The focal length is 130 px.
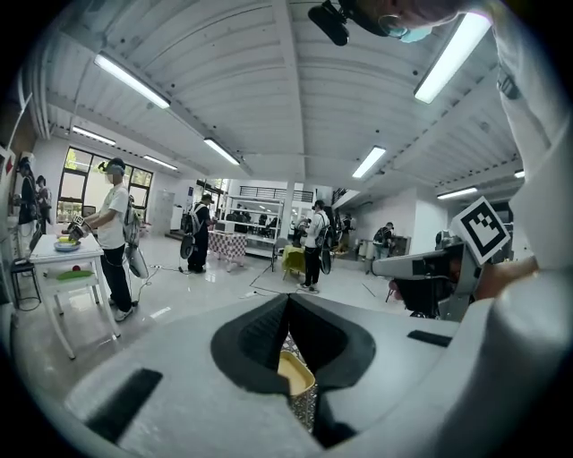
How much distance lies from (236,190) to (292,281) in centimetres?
412.7

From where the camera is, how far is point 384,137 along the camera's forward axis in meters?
1.78

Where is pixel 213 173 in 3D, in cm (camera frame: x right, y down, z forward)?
(-275.5, -200.4, 444.4)

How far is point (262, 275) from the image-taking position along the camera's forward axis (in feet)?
9.24

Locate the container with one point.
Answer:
[295,375]

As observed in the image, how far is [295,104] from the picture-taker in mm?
1406

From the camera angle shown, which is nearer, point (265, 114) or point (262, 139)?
point (265, 114)

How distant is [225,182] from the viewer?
5.03 meters

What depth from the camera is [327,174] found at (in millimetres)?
3987

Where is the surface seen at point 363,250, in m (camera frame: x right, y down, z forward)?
(3.010, 0.927, 4.961)

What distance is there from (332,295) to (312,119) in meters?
3.05

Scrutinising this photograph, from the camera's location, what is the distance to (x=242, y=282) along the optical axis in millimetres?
2319

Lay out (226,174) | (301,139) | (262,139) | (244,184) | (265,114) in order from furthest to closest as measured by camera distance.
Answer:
(244,184) > (226,174) > (262,139) > (301,139) > (265,114)

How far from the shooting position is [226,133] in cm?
236.9

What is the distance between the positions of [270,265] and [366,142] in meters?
3.57

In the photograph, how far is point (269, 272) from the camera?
3018mm

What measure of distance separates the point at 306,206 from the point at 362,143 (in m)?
3.03

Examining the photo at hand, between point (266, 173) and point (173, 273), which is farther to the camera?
point (266, 173)
